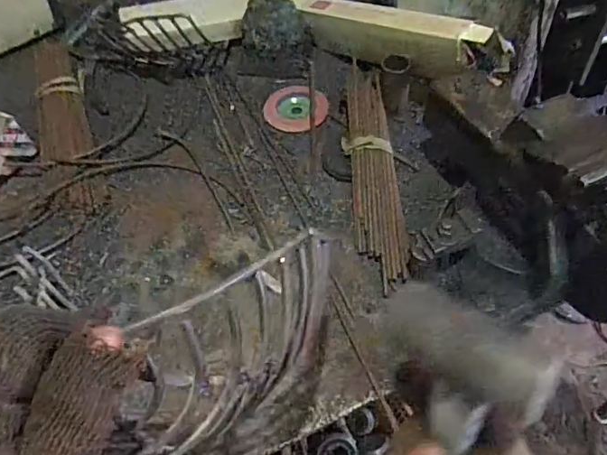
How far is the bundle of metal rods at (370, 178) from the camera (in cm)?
64.6
